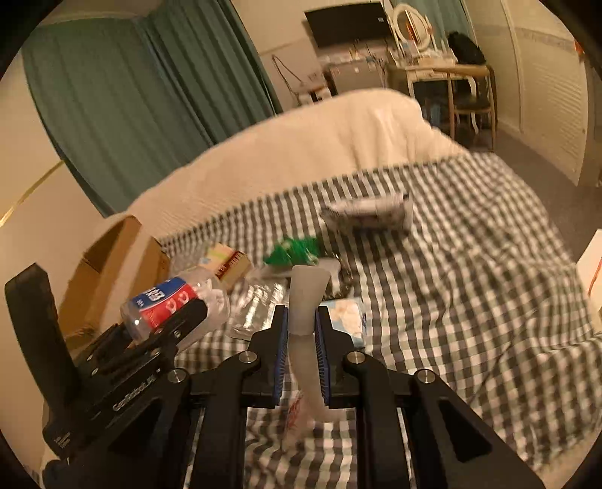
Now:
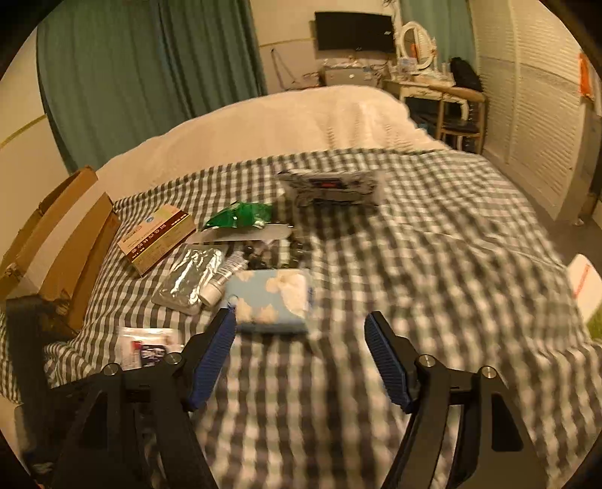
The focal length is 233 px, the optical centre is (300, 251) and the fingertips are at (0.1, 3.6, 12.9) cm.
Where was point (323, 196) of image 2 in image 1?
[361, 224]
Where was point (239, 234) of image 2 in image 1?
[294, 270]
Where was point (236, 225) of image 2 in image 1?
[291, 262]
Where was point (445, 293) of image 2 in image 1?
[467, 303]
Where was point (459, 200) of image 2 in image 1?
[478, 211]
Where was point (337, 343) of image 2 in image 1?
[387, 354]
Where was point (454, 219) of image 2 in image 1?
[474, 231]
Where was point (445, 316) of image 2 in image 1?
[467, 323]
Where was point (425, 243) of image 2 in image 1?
[450, 260]
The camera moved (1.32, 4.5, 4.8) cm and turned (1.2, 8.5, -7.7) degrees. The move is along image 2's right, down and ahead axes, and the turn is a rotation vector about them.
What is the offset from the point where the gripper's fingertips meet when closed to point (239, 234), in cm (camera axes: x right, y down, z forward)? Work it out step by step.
In image 1: (294, 270)
Lens distortion: small
With the camera's turn undone = (294, 270) rotated by (-1.2, -8.5, 7.7) degrees = (256, 272)
Shift in y = 272 − 234 = 38 px
Pixels from centre = 272 − 251 = 21 px
Depth = (focal length × move down − pixels from centre × move ahead) / shift = (233 × 4.5 − 21 × 4.8) / 38 = (1048.5 − 100.8) / 38 = 947.7 / 38 = 24.9 cm
Right of the camera ≈ -6.8 cm
Down from the camera ≈ -1.9 cm
Offset = (right, down, depth) − fingertips = (-6.8, -1.9, 24.9) − (0.1, 3.6, 12.9) = (-6.9, -5.5, 12.0) cm
Between the fingers? no
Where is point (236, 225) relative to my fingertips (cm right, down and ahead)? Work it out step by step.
In image 1: (291, 262)
Lens distortion: small
With the camera's turn undone = (291, 262) rotated by (-1.2, -8.5, 7.7) degrees = (254, 263)
Shift in y = 263 − 225 = 38 px
Pixels from centre = 263 − 251 = 12 px
Depth = (focal length × move down − pixels from centre × move ahead) / shift = (233 × 4.5 − 12 × 4.8) / 38 = (1048.5 − 57.6) / 38 = 990.9 / 38 = 26.1 cm
Right of the camera ≈ -7.5 cm
Down from the camera ≈ -3.1 cm
Offset = (right, down, depth) − fingertips = (-7.5, -3.1, 26.1) − (0.1, 3.6, 12.9) = (-7.6, -6.7, 13.2) cm
Between the fingers? no
